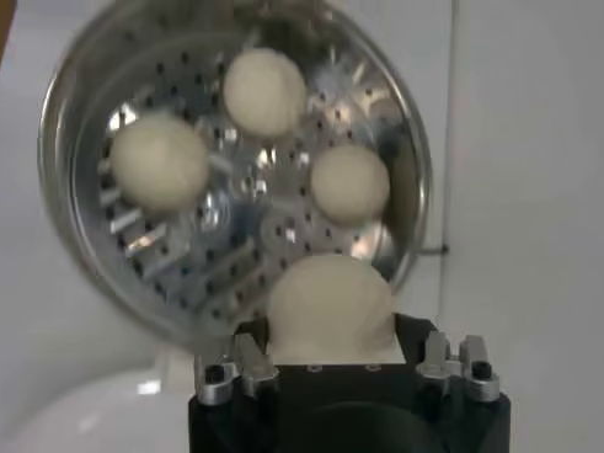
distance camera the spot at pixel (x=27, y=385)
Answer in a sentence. That's 0.420 metres.
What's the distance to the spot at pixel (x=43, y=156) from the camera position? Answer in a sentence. That's 0.262 metres.
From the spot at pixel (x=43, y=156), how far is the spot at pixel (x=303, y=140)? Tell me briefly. Close to 0.216 metres.
